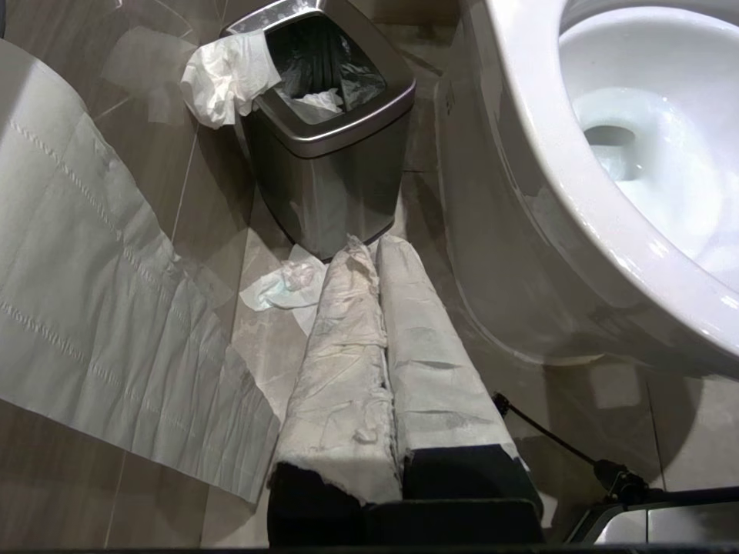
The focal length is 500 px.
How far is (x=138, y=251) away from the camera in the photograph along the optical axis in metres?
0.215

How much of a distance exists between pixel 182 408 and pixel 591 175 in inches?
12.83

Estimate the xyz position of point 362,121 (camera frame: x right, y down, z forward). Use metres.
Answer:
(-0.008, -0.164, 0.531)

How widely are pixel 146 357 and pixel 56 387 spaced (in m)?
0.072

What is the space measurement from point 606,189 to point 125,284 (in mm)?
327

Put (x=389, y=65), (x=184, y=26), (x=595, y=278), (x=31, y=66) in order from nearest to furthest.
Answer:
(x=31, y=66) < (x=595, y=278) < (x=184, y=26) < (x=389, y=65)

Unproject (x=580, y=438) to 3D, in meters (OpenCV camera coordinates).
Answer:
(0.283, 0.219, 0.686)

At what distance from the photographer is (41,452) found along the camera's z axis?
297mm

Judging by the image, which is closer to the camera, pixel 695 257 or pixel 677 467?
pixel 695 257

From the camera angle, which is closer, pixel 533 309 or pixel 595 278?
pixel 595 278

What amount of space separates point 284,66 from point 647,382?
0.669 meters

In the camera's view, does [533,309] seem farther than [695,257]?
Yes

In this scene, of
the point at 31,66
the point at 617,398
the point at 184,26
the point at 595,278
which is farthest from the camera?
the point at 617,398

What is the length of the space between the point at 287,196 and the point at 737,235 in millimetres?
497

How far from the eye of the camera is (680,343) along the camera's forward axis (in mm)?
345

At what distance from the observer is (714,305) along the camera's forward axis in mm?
330

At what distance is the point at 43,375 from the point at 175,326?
112mm

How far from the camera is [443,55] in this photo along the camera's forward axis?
1.016 meters

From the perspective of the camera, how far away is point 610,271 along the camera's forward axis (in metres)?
0.352

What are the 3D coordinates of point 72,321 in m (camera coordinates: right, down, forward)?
(-0.106, 0.016, 0.168)

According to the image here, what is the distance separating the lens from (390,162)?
0.643 metres

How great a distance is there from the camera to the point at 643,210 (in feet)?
1.884

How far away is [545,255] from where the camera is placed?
457 mm
